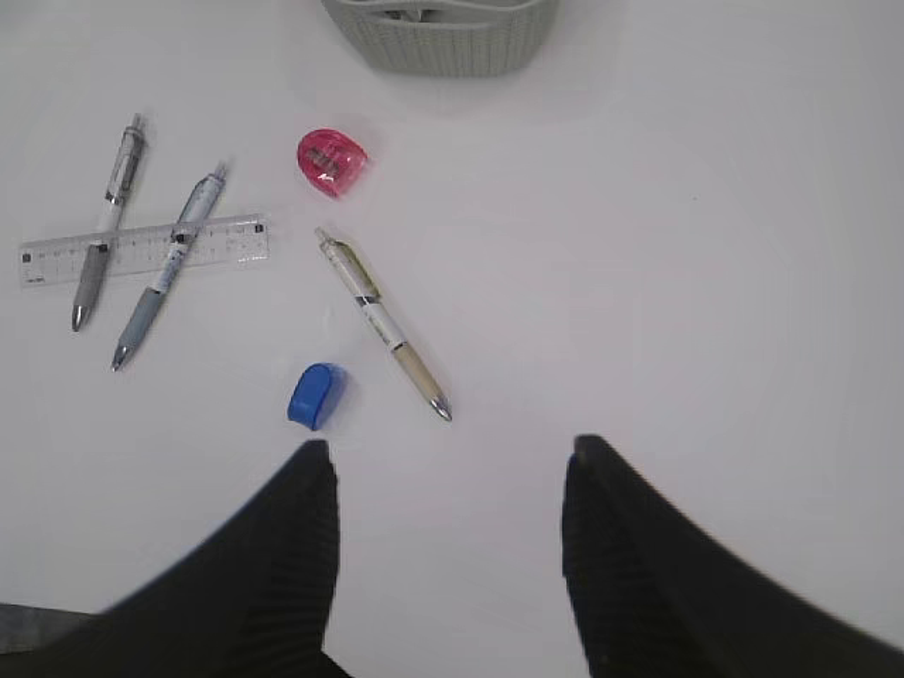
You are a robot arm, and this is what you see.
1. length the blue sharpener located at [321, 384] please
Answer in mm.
38 mm
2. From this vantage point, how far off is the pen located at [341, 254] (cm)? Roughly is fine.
44 cm
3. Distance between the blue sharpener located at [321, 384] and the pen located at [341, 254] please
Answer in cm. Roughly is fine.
9 cm
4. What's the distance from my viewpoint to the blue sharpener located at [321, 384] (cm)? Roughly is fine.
40 cm
